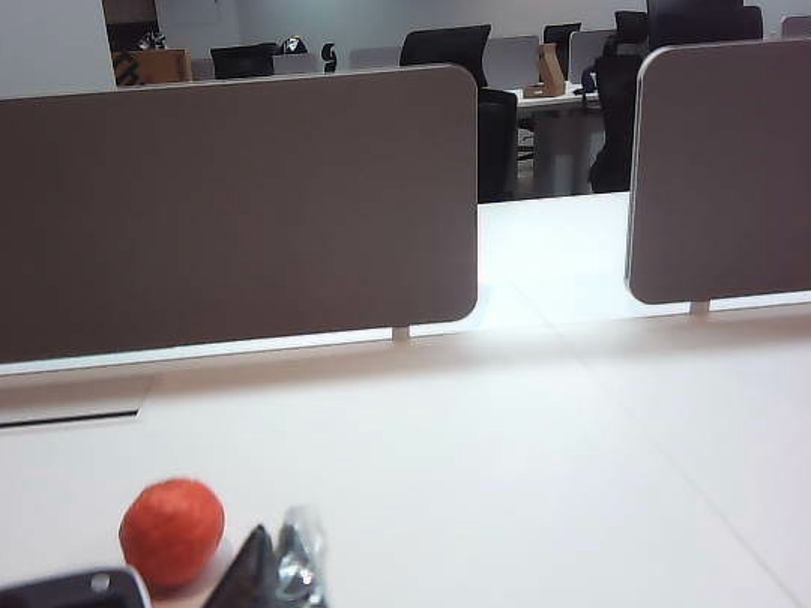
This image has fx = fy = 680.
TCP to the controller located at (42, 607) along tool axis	19.6 centimetres
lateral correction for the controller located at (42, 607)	Left
